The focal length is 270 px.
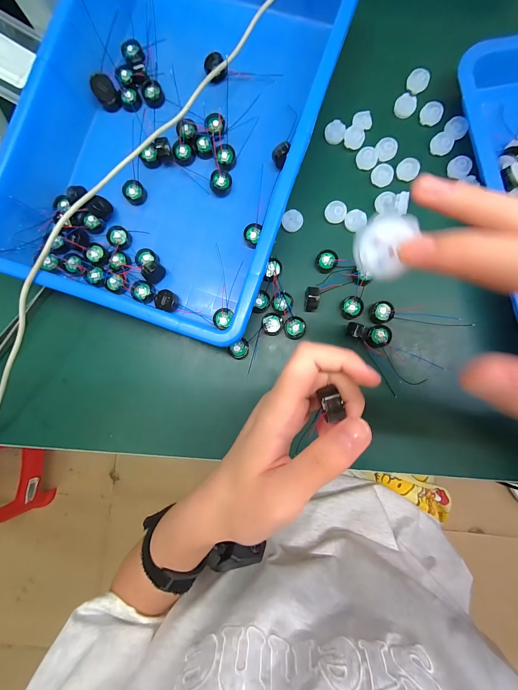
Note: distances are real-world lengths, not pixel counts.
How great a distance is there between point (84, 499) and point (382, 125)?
1.295 metres

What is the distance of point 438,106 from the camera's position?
277 millimetres

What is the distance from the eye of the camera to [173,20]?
292mm

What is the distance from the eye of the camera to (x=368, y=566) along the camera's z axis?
0.281m

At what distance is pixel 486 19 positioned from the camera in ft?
1.153

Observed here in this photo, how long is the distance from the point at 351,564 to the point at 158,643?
7.59 inches

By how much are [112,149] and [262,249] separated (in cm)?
23.9

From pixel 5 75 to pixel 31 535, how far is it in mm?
1249

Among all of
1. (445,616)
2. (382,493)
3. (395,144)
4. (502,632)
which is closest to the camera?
(445,616)

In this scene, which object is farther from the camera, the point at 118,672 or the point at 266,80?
the point at 266,80

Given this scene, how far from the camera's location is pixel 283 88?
10.94 inches

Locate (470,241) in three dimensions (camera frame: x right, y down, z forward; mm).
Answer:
(70, -34, 90)

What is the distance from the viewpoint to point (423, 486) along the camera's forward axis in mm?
391

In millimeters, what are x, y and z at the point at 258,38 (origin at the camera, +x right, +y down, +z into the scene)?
(0, -316, 280)

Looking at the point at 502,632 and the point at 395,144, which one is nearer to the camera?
the point at 395,144

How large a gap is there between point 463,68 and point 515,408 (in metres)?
0.343

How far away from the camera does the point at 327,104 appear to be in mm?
285

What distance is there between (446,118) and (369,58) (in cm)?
11.0

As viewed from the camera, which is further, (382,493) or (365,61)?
(382,493)

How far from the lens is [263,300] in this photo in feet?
0.874

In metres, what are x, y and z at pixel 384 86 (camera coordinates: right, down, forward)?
(0.134, -0.276, 0.290)

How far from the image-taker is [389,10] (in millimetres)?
367

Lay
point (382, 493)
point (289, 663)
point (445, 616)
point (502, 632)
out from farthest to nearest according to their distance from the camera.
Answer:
point (502, 632), point (382, 493), point (445, 616), point (289, 663)
